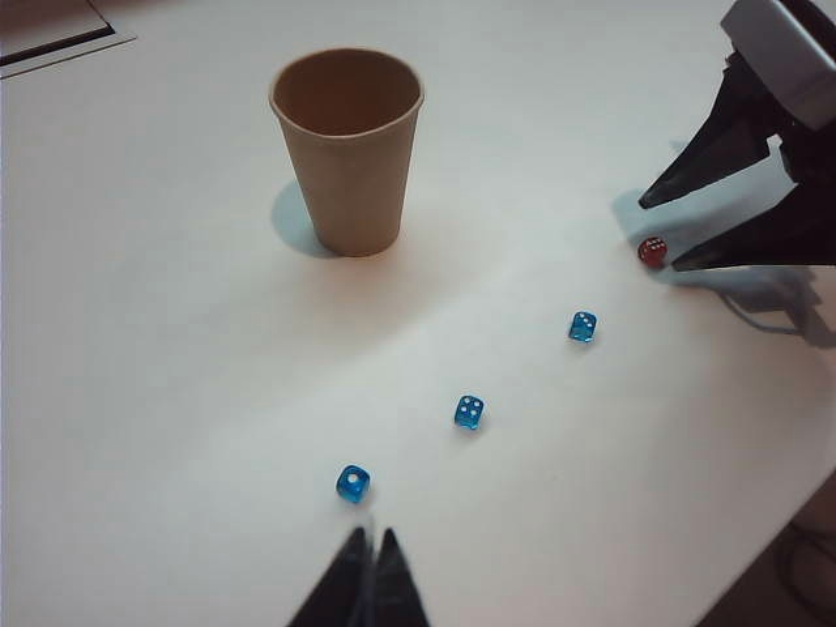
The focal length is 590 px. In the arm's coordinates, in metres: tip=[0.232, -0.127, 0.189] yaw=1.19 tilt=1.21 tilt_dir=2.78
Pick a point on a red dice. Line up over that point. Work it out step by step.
Red dice: pixel (651, 248)
Where the gripper would land: below the picture
Error right in the picture ≈ 0.130 m
Error up in the picture ≈ 0.226 m
Picture right, in the arm's axes = (cos(yaw), sin(yaw)) = (cos(1.19), sin(1.19)) = (0.372, 0.928)
Picture up, in the arm's axes = (-sin(yaw), cos(yaw)) = (-0.928, 0.372)
Move = error right · picture right + error up · picture up = 0.130 · (0.372, 0.928) + 0.226 · (-0.928, 0.372) = (-0.161, 0.205) m
Target = tip + move = (0.232, -0.127) + (-0.161, 0.205) = (0.071, 0.078) m
Length of the move = √((-0.161)² + 0.205²) = 0.261 m
Lined up already (within 0.02 m)? 0.261 ≥ 0.02, so no
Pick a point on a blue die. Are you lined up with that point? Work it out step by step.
Blue die: pixel (353, 483)
Where the gripper would land: below the picture
Error right in the picture ≈ -0.028 m
Error up in the picture ≈ 0.078 m
Picture right, in the arm's axes = (cos(yaw), sin(yaw)) = (cos(1.19), sin(1.19)) = (0.372, 0.928)
Picture up, in the arm's axes = (-sin(yaw), cos(yaw)) = (-0.928, 0.372)
Move = error right · picture right + error up · picture up = -0.028 · (0.372, 0.928) + 0.078 · (-0.928, 0.372) = (-0.083, 0.003) m
Target = tip + move = (0.232, -0.127) + (-0.083, 0.003) = (0.149, -0.124) m
Length of the move = √((-0.083)² + 0.003²) = 0.083 m
Lined up (within 0.02 m)? 0.083 ≥ 0.02, so no
